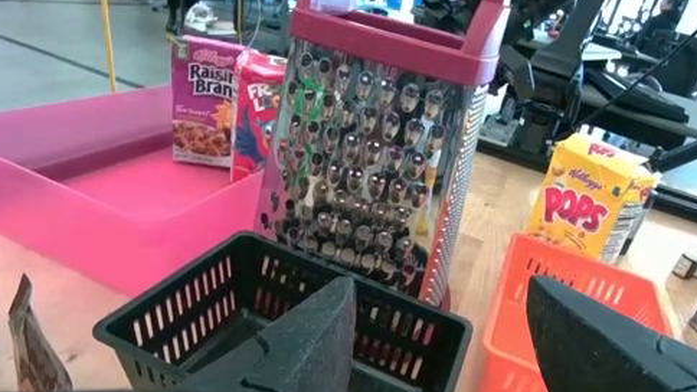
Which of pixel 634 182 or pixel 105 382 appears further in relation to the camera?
pixel 634 182

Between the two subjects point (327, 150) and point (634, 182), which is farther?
point (634, 182)

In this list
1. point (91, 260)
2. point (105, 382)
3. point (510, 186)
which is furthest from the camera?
point (510, 186)

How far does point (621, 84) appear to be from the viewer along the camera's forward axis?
3.215 ft

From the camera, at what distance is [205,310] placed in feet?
0.91

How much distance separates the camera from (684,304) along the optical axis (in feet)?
1.44

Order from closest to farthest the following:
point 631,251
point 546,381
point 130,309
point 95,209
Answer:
1. point 546,381
2. point 130,309
3. point 95,209
4. point 631,251

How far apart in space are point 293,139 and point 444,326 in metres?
0.14

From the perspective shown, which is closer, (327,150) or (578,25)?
(327,150)

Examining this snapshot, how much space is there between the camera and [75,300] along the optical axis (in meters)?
0.31

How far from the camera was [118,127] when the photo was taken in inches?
18.02

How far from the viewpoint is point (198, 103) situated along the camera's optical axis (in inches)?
18.54

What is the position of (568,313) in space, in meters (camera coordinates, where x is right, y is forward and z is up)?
(0.040, 0.080, -0.021)

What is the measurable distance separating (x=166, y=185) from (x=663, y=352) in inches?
17.52

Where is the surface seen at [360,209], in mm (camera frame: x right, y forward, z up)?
(8, 275, -8)

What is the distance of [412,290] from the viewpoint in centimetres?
28.1

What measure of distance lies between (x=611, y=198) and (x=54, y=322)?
39.9 cm

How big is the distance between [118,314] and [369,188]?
14.0cm

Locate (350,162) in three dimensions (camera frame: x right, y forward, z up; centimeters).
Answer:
(0.2, 26.8, 1.9)

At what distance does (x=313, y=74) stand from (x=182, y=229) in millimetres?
123

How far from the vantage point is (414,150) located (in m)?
0.26

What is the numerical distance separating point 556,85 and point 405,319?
0.52m

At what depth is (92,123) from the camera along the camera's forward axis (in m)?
0.43
